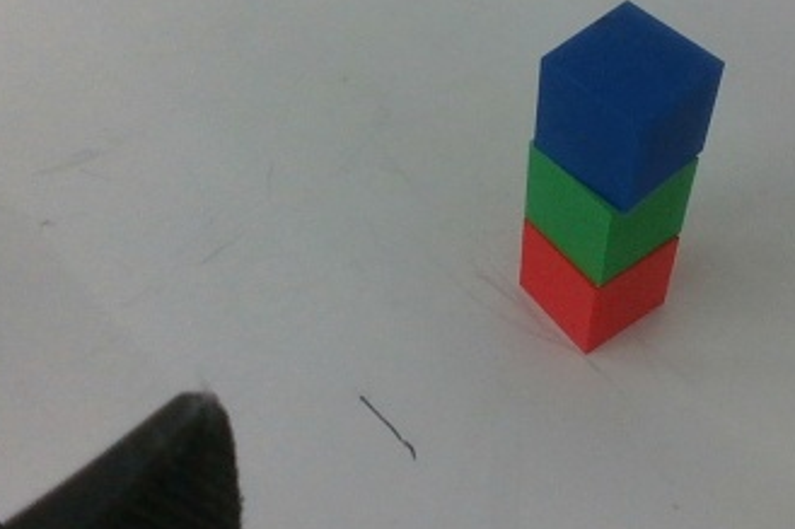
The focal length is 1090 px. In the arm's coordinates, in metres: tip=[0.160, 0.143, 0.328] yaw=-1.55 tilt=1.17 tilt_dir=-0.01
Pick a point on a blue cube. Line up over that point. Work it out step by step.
Blue cube: at (631, 78)
Spot straight below the gripper: below the image
Offset right in the image ≈ 0.048 m
Offset up in the image ≈ 0.262 m
Image right, in the arm's axes = (cos(yaw), sin(yaw)) = (cos(-1.55), sin(-1.55)) = (0.021, -1.000)
Image up, in the arm's axes = (-sin(yaw), cos(yaw)) = (1.000, 0.021)
Move = offset right · image right + offset up · image up = 0.048 · (0.021, -1.000) + 0.262 · (1.000, 0.021) = (0.263, -0.042) m
New position = tip + move = (0.160, 0.143) + (0.263, -0.042) = (0.423, 0.101) m
Distance to move = √(0.263² + (-0.042)²) = 0.266 m
Lined up to begin with (within 0.02 m)? 0.266 ≥ 0.02, so no
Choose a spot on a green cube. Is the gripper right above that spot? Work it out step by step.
Green cube: at (602, 237)
Spot straight below the gripper: below the image
Offset right in the image ≈ 0.044 m
Offset up in the image ≈ 0.245 m
Image right, in the arm's axes = (cos(yaw), sin(yaw)) = (cos(-1.55), sin(-1.55)) = (0.021, -1.000)
Image up, in the arm's axes = (-sin(yaw), cos(yaw)) = (1.000, 0.021)
Move = offset right · image right + offset up · image up = 0.044 · (0.021, -1.000) + 0.245 · (1.000, 0.021) = (0.246, -0.039) m
New position = tip + move = (0.160, 0.143) + (0.246, -0.039) = (0.406, 0.104) m
Distance to move = √(0.246² + (-0.039)²) = 0.249 m
Lined up (within 0.02 m)? 0.249 ≥ 0.02, so no
